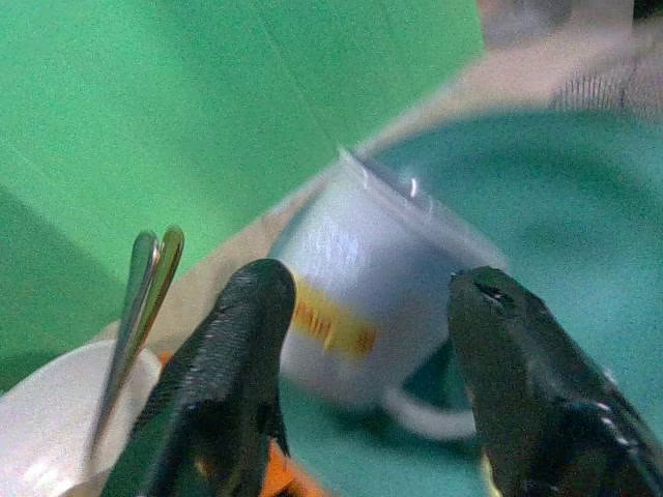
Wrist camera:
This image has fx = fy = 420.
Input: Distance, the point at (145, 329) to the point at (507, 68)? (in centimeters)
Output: They're about 31.6 cm apart.
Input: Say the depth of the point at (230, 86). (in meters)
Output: Looks like 0.291 m.
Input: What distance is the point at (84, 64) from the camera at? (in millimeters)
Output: 251 mm, roughly.
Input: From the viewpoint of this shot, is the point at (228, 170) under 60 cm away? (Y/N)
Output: Y
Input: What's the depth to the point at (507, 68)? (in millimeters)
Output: I'd say 327 mm.
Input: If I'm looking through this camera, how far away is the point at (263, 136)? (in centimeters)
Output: I'd say 31.9 cm.
